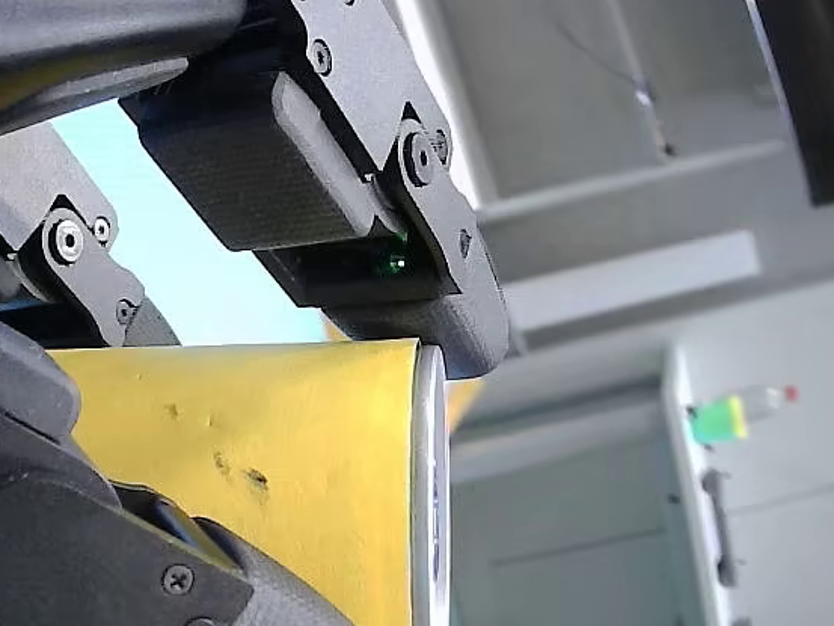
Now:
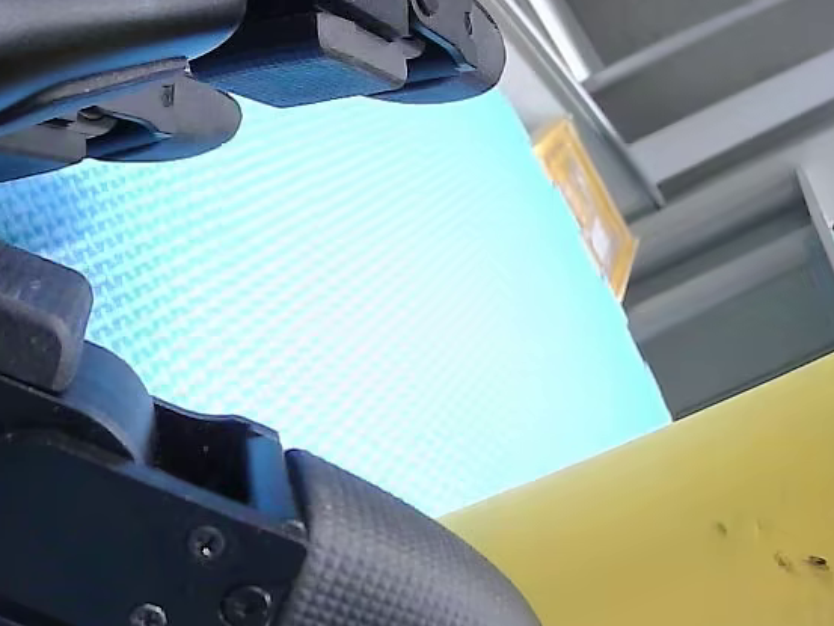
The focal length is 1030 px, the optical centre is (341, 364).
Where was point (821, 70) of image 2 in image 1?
[721, 249]
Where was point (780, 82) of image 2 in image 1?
[677, 253]
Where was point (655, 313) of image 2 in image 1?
[474, 457]
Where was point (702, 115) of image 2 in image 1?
[586, 271]
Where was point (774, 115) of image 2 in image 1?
[662, 285]
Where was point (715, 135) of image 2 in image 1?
[595, 293]
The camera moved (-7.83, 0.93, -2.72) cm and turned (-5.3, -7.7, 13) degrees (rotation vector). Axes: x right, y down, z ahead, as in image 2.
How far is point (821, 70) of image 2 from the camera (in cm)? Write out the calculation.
Same point in image 1: (721, 249)
Lens distortion: too large to triangulate
Depth: about 217.7 cm
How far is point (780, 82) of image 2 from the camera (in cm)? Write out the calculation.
Same point in image 1: (677, 253)
Lens distortion: too large to triangulate
Depth: about 223.7 cm
